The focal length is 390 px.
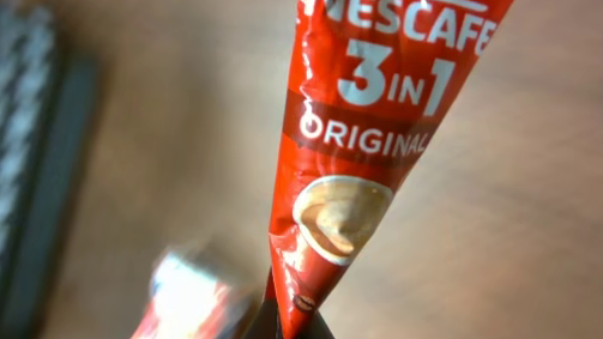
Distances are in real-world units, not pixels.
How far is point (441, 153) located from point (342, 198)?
121mm

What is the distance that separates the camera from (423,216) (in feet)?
0.56

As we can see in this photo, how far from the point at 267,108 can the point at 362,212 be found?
169mm

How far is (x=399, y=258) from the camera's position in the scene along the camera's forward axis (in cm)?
17.4

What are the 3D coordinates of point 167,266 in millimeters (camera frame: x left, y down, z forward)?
(77, 56, 220)

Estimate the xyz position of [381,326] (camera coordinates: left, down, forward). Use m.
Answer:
(-0.036, 0.070, 0.175)

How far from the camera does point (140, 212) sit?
0.905ft

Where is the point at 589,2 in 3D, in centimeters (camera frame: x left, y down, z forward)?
(-10.7, -6.2, 14.7)

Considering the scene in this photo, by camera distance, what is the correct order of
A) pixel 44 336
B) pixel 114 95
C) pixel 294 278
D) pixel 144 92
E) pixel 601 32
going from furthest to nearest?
pixel 44 336, pixel 114 95, pixel 144 92, pixel 601 32, pixel 294 278

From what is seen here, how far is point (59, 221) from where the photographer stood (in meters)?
0.34

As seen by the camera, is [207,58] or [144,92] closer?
[207,58]

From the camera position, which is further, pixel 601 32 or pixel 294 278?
pixel 601 32

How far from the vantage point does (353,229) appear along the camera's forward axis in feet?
0.21

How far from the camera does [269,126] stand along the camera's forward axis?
22.1 cm

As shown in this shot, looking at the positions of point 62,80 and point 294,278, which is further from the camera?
point 62,80

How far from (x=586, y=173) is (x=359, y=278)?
99 mm

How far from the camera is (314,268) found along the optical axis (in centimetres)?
6.5

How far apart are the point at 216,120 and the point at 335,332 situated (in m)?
0.14

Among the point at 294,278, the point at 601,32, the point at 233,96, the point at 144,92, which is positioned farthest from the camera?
the point at 144,92

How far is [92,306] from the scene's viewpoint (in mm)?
296

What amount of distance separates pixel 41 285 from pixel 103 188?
127mm

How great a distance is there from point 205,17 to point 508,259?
0.23 meters

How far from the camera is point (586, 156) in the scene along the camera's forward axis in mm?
142
